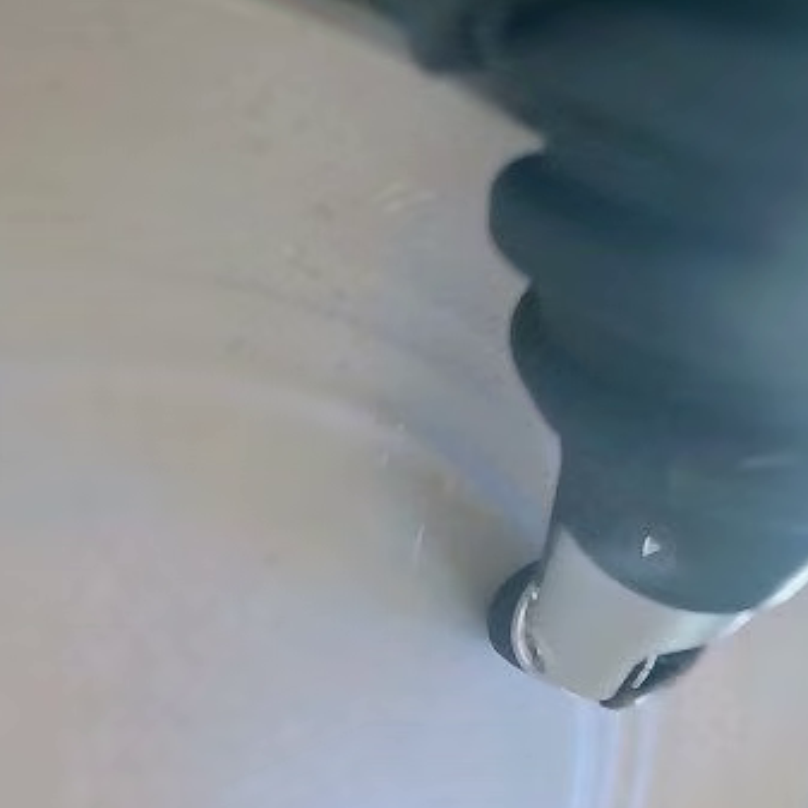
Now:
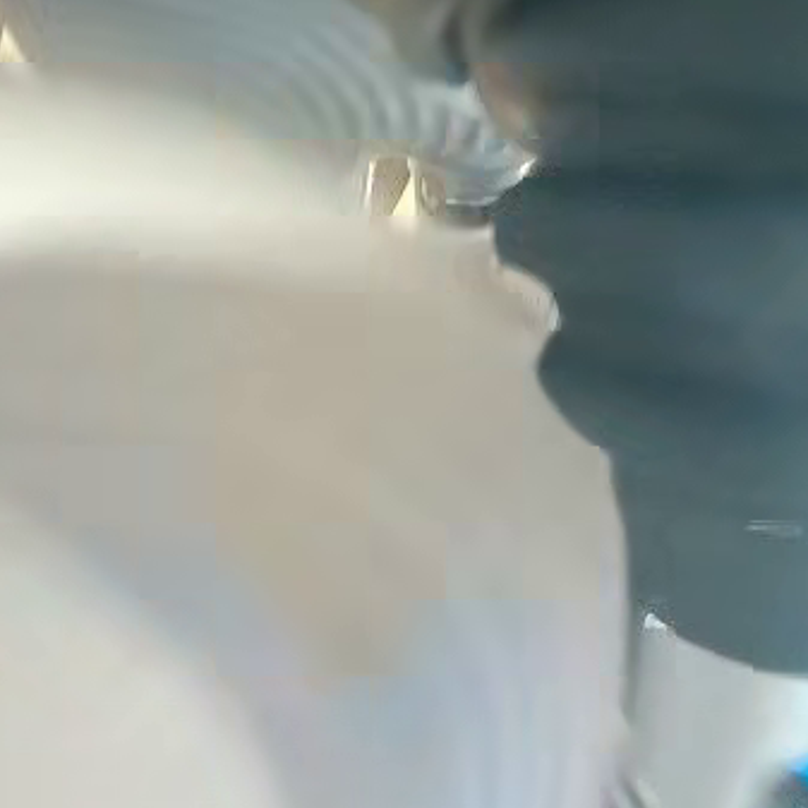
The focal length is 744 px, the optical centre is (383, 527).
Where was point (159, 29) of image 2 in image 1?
out of view
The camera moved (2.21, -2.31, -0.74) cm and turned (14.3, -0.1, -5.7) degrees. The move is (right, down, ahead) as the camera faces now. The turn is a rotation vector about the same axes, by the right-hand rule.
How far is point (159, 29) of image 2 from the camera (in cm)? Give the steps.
In image 1: out of view, so can't triangulate
Depth ≈ 10.8 cm
